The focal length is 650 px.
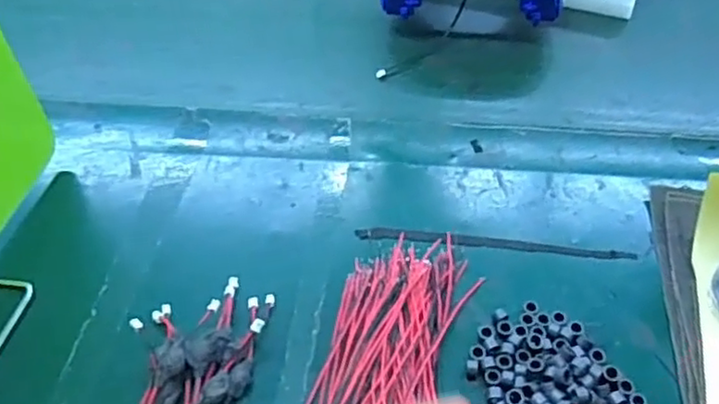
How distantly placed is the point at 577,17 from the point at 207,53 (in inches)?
14.86

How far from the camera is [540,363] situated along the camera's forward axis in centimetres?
39.3

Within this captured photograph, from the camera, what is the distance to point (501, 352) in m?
0.409

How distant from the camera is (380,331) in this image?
41.9 centimetres

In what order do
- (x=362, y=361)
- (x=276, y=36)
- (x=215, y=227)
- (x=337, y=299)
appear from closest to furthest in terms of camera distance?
(x=362, y=361) → (x=337, y=299) → (x=215, y=227) → (x=276, y=36)

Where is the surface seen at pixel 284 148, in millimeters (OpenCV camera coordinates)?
(-61, -45, 545)

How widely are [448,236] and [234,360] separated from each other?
6.53 inches

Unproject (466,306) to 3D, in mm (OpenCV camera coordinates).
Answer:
(72, 70, 438)

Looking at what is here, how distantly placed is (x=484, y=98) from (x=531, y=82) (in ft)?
0.187

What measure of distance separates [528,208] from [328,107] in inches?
7.83

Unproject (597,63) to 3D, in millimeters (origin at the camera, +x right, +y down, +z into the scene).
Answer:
(234, -136, 620)

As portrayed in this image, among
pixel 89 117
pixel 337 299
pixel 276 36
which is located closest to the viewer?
pixel 337 299

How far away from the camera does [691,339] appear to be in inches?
15.86

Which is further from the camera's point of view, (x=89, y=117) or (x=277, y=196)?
(x=89, y=117)

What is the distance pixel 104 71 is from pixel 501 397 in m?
0.455

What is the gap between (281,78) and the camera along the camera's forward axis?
612 mm

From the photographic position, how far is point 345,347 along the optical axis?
1.373 ft

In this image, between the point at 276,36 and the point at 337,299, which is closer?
the point at 337,299

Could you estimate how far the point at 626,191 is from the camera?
19.68 inches

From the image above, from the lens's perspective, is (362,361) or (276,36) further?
(276,36)

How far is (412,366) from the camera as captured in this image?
40.3 cm

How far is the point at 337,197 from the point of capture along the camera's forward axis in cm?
50.7

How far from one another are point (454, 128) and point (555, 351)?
0.727ft
